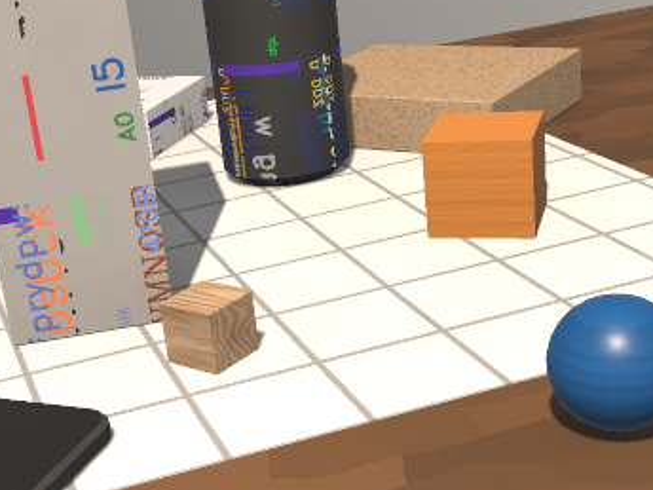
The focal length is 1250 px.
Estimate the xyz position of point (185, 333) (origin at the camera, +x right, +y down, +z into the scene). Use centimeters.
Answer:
(-4.9, 3.1, 43.3)

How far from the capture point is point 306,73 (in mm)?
599

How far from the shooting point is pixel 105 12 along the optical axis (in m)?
0.435

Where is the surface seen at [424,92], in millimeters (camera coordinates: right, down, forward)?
(49, -78, 647)

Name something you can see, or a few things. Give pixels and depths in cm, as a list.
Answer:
- ball (617,361): 35.3 cm
- cube (209,325): 42.4 cm
- block (485,175): 51.8 cm

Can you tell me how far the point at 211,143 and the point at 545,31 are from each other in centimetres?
29.2

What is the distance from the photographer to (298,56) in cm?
59.5

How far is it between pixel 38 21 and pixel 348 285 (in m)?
0.157

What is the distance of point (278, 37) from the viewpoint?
0.589 m

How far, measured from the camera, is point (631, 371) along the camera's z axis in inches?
13.87

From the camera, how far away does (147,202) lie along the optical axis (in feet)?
1.512

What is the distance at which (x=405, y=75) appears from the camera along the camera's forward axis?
0.686 meters

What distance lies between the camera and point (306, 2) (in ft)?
1.933
